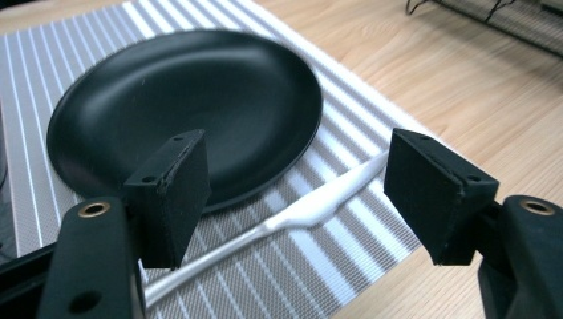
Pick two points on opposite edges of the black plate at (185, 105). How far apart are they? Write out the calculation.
True size ≈ 20.6 cm
Edge pixels: (59, 101), (313, 134)
Size in pixels = √((313 - 59)² + (134 - 101)²) = 256 px
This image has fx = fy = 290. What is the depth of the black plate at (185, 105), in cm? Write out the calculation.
Distance from the camera = focal length · true size / size in pixels = 290 · 20.6 / 256 = 23.3 cm
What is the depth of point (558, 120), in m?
0.249
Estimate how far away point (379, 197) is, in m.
0.205
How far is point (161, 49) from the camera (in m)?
0.287
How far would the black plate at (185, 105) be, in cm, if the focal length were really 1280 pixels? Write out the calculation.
Distance from the camera = focal length · true size / size in pixels = 1280 · 20.6 / 256 = 103.0 cm
